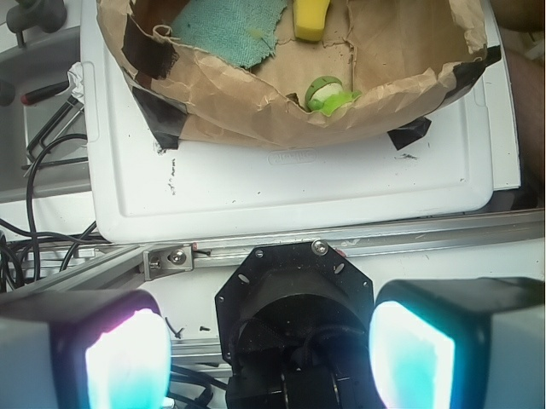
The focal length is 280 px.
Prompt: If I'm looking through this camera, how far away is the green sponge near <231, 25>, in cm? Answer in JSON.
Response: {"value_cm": 25.7}

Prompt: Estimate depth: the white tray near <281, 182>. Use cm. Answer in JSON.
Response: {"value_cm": 26.9}

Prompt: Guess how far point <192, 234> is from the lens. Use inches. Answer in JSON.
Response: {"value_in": 10.7}

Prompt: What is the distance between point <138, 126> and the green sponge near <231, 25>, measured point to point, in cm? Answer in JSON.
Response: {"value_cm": 13.1}

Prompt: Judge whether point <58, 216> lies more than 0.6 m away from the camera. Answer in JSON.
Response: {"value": false}

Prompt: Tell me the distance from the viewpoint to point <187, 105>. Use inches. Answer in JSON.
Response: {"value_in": 6.6}

